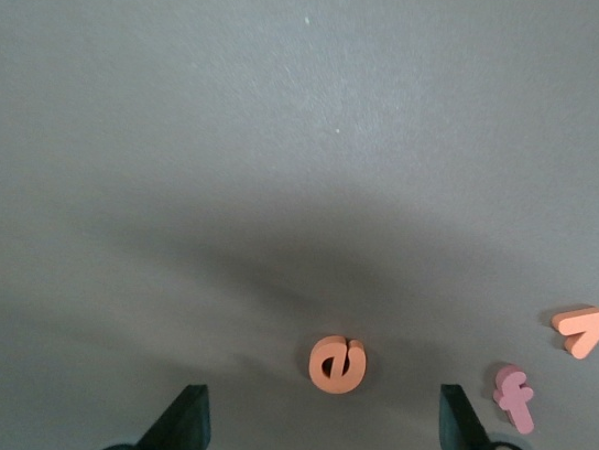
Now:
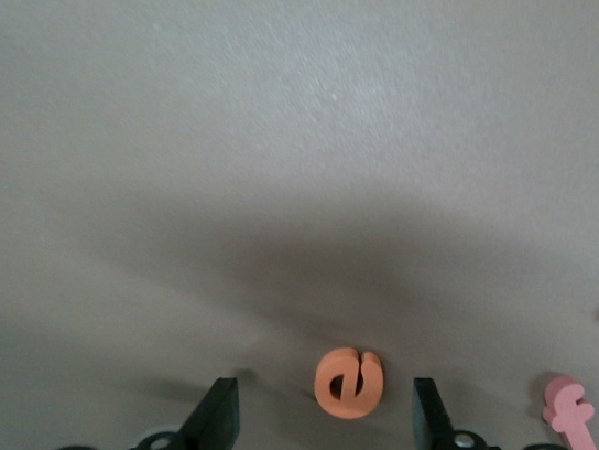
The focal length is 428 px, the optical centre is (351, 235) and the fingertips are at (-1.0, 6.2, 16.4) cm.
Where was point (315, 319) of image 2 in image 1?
[310, 310]
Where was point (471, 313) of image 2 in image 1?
[440, 311]
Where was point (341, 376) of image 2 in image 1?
[331, 358]
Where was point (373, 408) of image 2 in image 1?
[357, 386]
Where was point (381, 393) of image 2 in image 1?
[363, 373]
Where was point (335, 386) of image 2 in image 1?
[326, 367]
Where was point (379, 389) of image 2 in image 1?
[362, 370]
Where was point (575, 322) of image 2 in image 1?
[522, 322]
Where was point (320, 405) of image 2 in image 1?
[313, 382]
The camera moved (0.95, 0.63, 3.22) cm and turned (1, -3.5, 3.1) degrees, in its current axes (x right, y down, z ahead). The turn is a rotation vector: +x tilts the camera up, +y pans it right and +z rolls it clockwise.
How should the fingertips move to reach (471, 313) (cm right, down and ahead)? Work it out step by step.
In image 1: (440, 311)
Lens distortion: small
Corrected for the turn = (440, 311) rotated by (-1, 3.5, -3.1) degrees = (472, 314)
Parallax in x = 472 - 471 = 1 px, too small to triangulate
Estimated depth ≈ 16.2 cm
Right of the camera = (x - centre x) · depth / focal length = (471 - 351) · 16.2 / 428 = 4.5 cm
Down from the camera = (y - centre y) · depth / focal length = (313 - 235) · 16.2 / 428 = 3.0 cm
From the fingertips = (right, down, depth) - fingertips = (4.5, 3.0, 16.2) - (-1.0, 6.2, 16.4) = (5.5, -3.2, -0.2) cm
Between the fingers? no
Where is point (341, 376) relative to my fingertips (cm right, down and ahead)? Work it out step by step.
In image 1: (331, 358)
Lens distortion: small
Corrected for the turn = (331, 358) rotated by (-1, 3.5, -3.1) degrees = (364, 366)
Parallax in x = 364 - 341 = 23 px
Pixels from centre = 364 - 351 = 13 px
Depth = (focal length · move right - pixels from centre · move ahead) / parallax = (428 · 0.95 - 13 · 3.22) / 23 = (406.6 - 41.86) / 23 = 364.74 / 23 = 15.9 cm
Right of the camera = (x - centre x) · depth / focal length = (341 - 351) · 15.9 / 428 = -0.4 cm
Down from the camera = (y - centre y) · depth / focal length = (376 - 235) · 15.9 / 428 = 5.2 cm
From the fingertips = (right, down, depth) - fingertips = (-0.4, 5.2, 15.9) - (-1.0, 6.2, 16.4) = (0.6, -1.0, -0.5) cm
Between the fingers? maybe
